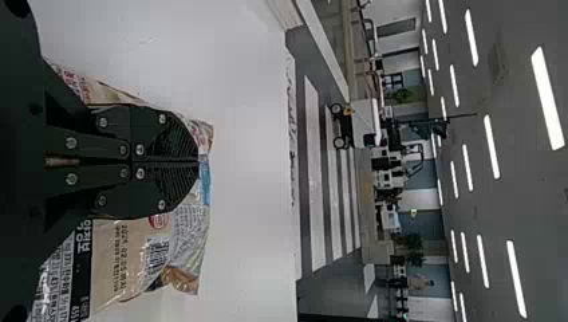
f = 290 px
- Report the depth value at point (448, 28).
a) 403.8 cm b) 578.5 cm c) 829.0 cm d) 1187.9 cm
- c)
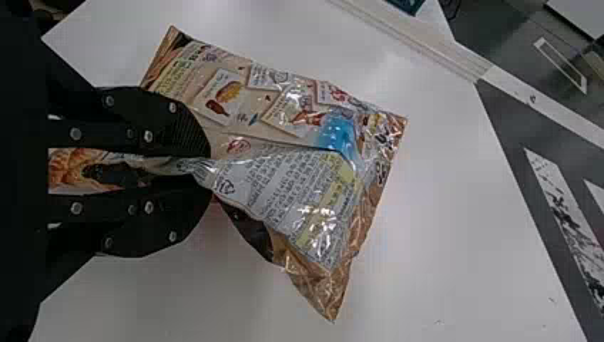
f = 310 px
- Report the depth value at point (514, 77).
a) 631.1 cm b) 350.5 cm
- b)
